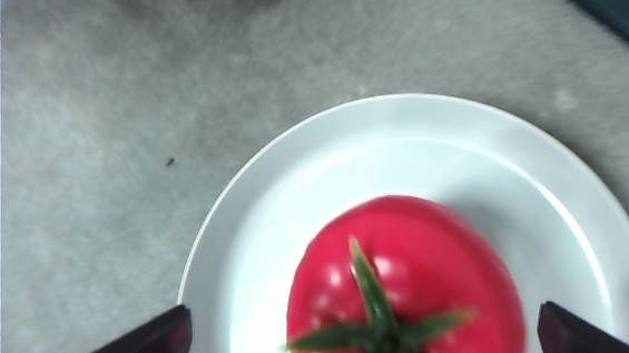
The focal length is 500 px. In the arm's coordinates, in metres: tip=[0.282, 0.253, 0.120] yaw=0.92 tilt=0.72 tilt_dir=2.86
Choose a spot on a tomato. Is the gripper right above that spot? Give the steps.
Tomato: pixel (403, 323)
Going straight down, the gripper lands at: (388, 323)
Gap right in the picture ≈ 0.004 m
Gap up in the picture ≈ 0.000 m
Picture right, in the arm's axes = (cos(yaw), sin(yaw)) = (cos(0.92), sin(0.92)) = (0.606, 0.796)
Picture up, in the arm's axes = (-sin(yaw), cos(yaw)) = (-0.796, 0.606)
Move = gap right · picture right + gap up · picture up = 0.004 · (0.606, 0.796) + 0.000 · (-0.796, 0.606) = (0.002, 0.003) m
New position = tip + move = (0.282, 0.253) + (0.002, 0.003) = (0.284, 0.256) m
Distance to move = √(0.002² + 0.003²) = 0.004 m
Lined up (within 0.02 m)? 0.004 < 0.02, so yes
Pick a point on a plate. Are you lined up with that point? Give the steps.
Plate: pixel (367, 145)
Going straight down, the gripper lands at: (388, 323)
Gap right in the picture ≈ -0.023 m
Gap up in the picture ≈ 0.079 m
Picture right, in the arm's axes = (cos(yaw), sin(yaw)) = (cos(0.92), sin(0.92)) = (0.606, 0.796)
Picture up, in the arm's axes = (-sin(yaw), cos(yaw)) = (-0.796, 0.606)
Move = gap right · picture right + gap up · picture up = -0.023 · (0.606, 0.796) + 0.079 · (-0.796, 0.606) = (-0.077, 0.030) m
New position = tip + move = (0.282, 0.253) + (-0.077, 0.030) = (0.205, 0.283) m
Distance to move = √((-0.077)² + 0.030²) = 0.083 m
Lined up (within 0.02 m)? 0.083 ≥ 0.02, so no
